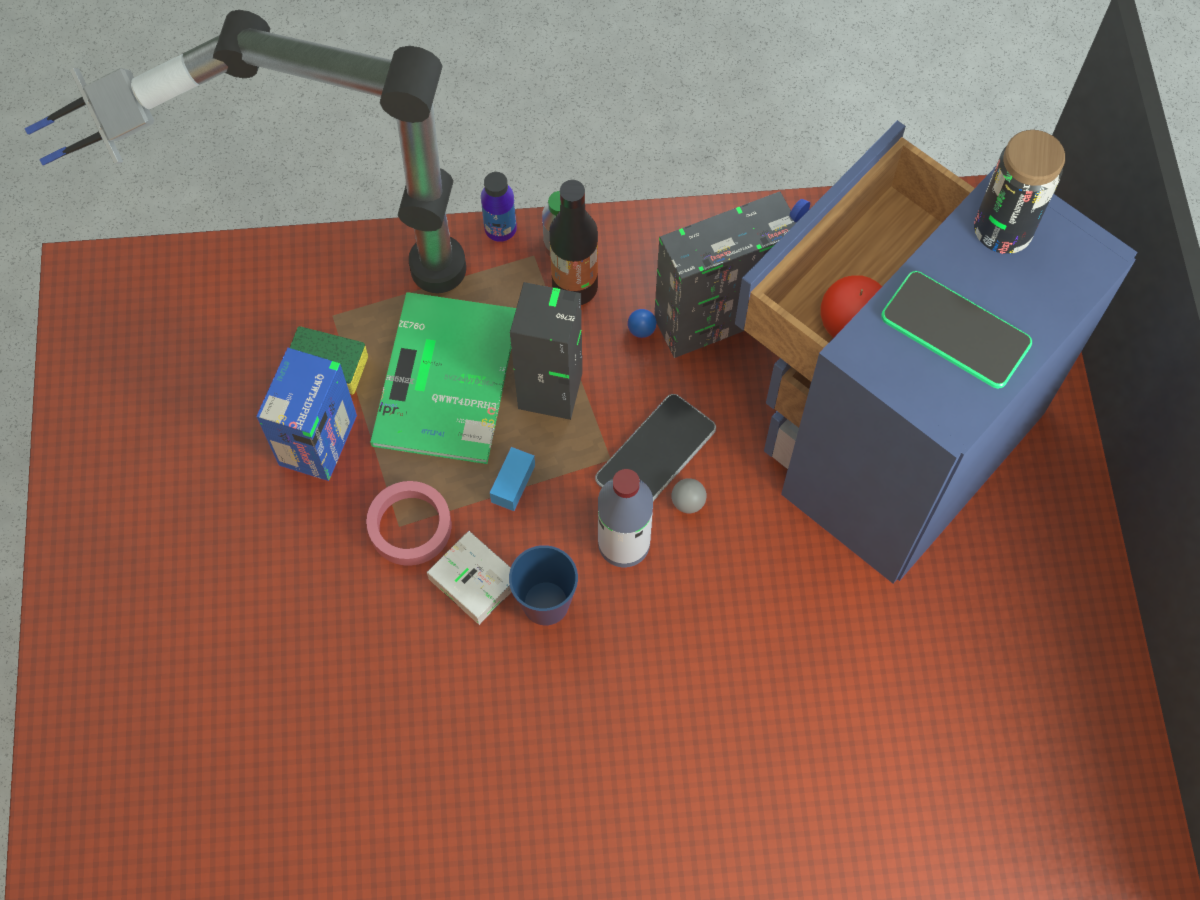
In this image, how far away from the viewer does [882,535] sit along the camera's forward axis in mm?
1919

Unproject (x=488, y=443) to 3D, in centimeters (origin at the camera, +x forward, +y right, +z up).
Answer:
(206.2, -13.9, 0.8)

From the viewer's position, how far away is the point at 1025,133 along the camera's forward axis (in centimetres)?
162.5

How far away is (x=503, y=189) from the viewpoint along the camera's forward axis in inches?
82.48

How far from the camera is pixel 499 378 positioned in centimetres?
209.7

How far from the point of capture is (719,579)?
6.579ft

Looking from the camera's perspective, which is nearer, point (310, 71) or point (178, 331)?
point (310, 71)

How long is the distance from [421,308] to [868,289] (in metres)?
0.631

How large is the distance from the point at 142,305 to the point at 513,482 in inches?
21.94

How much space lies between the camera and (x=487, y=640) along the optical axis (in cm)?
197.5

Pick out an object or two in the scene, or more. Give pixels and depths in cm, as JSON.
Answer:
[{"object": "bottle", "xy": [574, 244], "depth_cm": 201.9}, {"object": "ball", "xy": [641, 323], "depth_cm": 210.5}]

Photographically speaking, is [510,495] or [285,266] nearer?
[510,495]

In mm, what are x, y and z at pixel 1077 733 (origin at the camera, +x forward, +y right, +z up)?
(1930, 557, -331)

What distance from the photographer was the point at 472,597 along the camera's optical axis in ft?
6.452

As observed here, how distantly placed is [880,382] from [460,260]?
2.229ft

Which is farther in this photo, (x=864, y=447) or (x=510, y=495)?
(x=510, y=495)

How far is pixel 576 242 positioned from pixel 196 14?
1.799m

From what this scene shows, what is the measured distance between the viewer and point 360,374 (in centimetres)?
210.7
